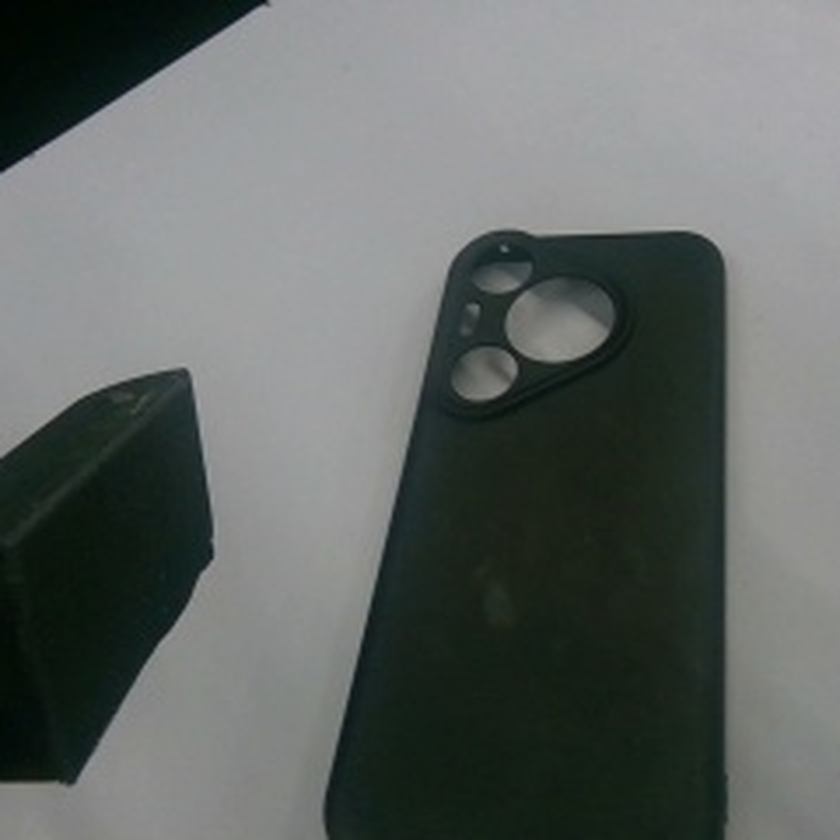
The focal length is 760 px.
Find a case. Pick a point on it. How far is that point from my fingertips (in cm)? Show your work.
Where the fingertips would meet: at (545, 464), depth ≈ 11.2 cm
Case: at (551, 561), depth ≈ 16.8 cm
Forward = object depth - fingertip depth = 16.8 - 11.2 = 5.6 cm
Right of the fingertips ≈ 0.6 cm
Down from the fingertips ≈ 2.5 cm
Distance = √(forward² + right² + down²) = √(5.6² + 0.6² + 2.5²) = 6.2 cm
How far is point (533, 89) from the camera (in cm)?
27.4
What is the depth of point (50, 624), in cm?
6.4
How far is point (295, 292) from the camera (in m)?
0.245
